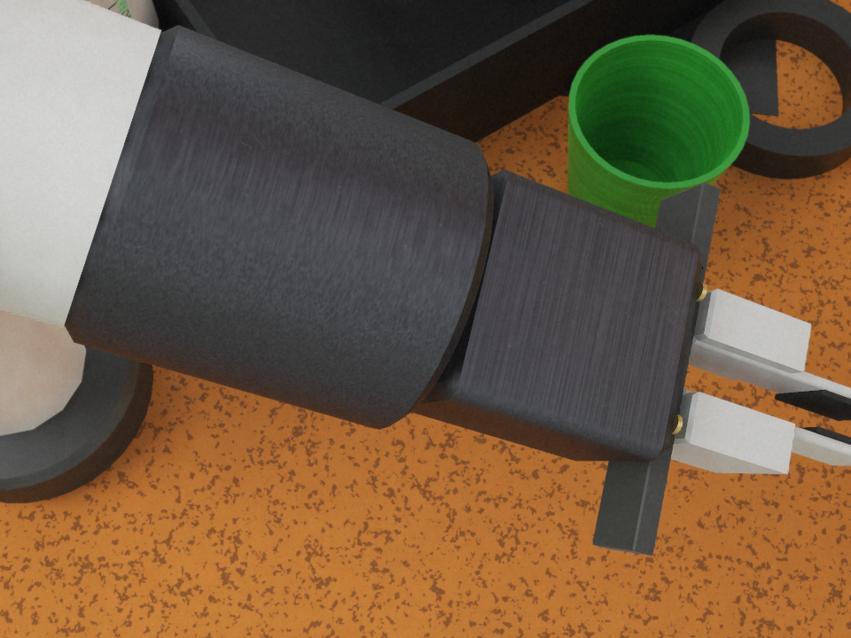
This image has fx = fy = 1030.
1. How far into the scene is the cup seen at column 651, row 124, counting from the camera?
[A] 0.529 m
[B] 0.764 m
[C] 0.367 m
[A] 0.529 m
2. The spot at pixel column 589, row 110 is how far from the camera?
[A] 0.990 m
[B] 0.508 m
[B] 0.508 m
3. What's the range from the camera to the spot at pixel column 567, row 83?
[A] 0.390 m
[B] 0.570 m
[C] 0.834 m
[B] 0.570 m
4. Tell me the distance between the cup seen at column 651, row 124 and the spot at pixel column 668, row 143.
[A] 0.028 m
[B] 0.014 m
[C] 0.055 m
[B] 0.014 m
5. The spot at pixel column 151, row 603 is how far from the camera?
[A] 0.469 m
[B] 0.326 m
[A] 0.469 m
6. How much distance lies between the spot at pixel column 705, row 600 and the spot at pixel column 173, row 80, point to point?
[A] 0.112 m
[B] 0.372 m
[C] 0.167 m
[D] 0.250 m
[B] 0.372 m
7. Camera distance of the spot at pixel column 225, row 361?
[A] 0.468 m
[B] 0.213 m
[B] 0.213 m
